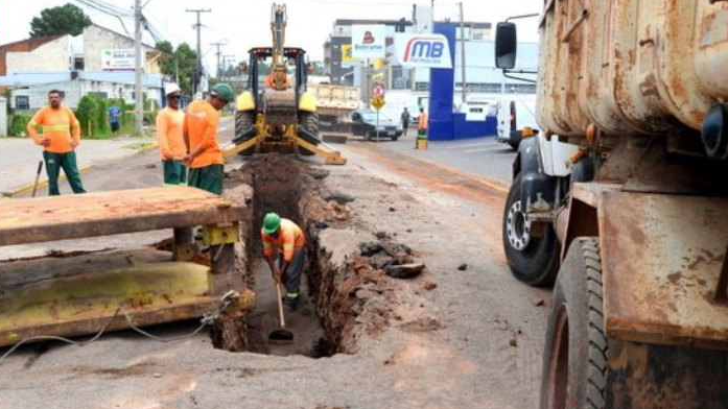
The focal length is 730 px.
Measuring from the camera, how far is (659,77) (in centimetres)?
223

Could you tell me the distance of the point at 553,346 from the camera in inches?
115

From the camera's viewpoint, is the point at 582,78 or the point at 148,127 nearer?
the point at 582,78

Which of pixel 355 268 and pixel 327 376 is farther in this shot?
pixel 355 268

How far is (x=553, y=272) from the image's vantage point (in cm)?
619

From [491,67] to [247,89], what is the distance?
3426 cm

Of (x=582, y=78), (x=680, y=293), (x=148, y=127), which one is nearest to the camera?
(x=680, y=293)

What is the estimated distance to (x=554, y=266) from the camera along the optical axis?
612 cm

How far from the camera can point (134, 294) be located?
5.08m

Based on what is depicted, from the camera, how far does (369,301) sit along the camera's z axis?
593 cm

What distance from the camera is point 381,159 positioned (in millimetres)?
22562

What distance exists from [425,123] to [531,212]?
2238 cm

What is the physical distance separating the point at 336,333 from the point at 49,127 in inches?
183

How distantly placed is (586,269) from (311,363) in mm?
2389

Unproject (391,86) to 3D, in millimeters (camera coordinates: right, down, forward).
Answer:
(1952, -8665, 52998)

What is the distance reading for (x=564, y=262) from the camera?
2.85m

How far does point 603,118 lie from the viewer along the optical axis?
323cm

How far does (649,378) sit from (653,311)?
19cm

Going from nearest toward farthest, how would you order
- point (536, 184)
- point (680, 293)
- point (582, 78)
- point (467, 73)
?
point (680, 293) → point (582, 78) → point (536, 184) → point (467, 73)

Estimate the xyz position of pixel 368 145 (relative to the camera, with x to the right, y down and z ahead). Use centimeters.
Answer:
(15, -242, 2969)

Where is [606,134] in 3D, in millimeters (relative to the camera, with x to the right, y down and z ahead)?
(1155, -340, 3565)

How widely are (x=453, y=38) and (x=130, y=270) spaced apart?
26.7 metres

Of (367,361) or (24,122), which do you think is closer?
(367,361)
